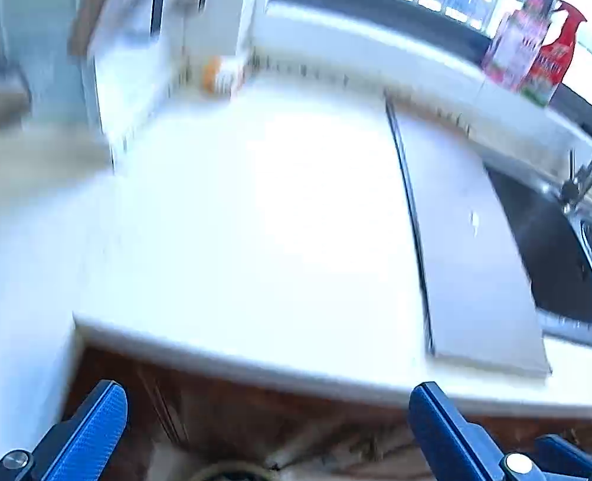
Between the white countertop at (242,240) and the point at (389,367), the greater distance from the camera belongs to the white countertop at (242,240).
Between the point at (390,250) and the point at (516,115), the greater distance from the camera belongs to the point at (516,115).
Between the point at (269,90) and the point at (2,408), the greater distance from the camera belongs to the point at (269,90).
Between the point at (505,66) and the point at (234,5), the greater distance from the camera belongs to the point at (505,66).
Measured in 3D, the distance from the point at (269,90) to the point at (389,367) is 46.7 centimeters.
